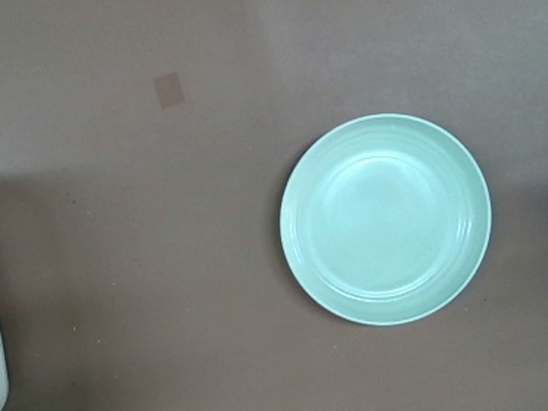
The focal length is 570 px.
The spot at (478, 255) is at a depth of 56 cm.
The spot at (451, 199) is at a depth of 56 cm.
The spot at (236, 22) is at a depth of 55 cm.
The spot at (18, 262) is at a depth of 54 cm.
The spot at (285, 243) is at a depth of 54 cm.
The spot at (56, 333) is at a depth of 55 cm.
